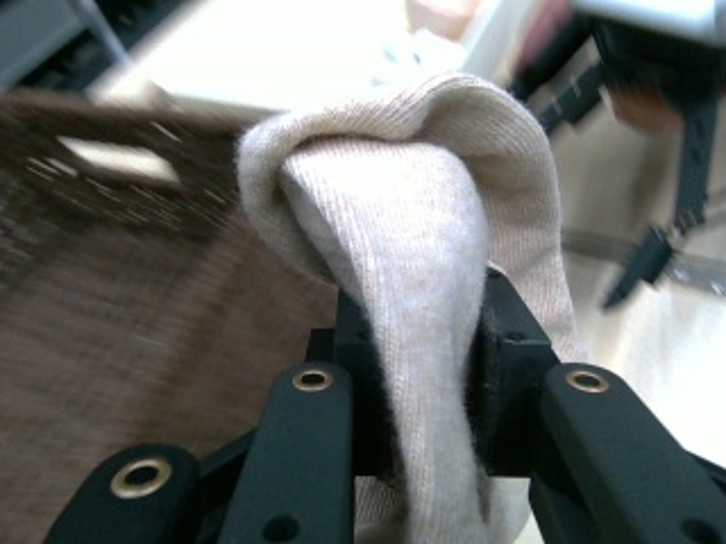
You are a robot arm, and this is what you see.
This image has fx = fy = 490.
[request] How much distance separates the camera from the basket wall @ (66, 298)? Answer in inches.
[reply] 13.2 inches.
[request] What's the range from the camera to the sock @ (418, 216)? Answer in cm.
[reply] 8.0 centimetres.
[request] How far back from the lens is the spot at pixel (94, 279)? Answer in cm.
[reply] 33.8 centimetres.
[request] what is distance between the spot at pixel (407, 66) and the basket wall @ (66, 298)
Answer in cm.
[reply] 30.5 centimetres.
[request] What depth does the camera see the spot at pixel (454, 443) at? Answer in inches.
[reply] 3.1 inches.
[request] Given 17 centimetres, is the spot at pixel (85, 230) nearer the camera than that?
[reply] No.
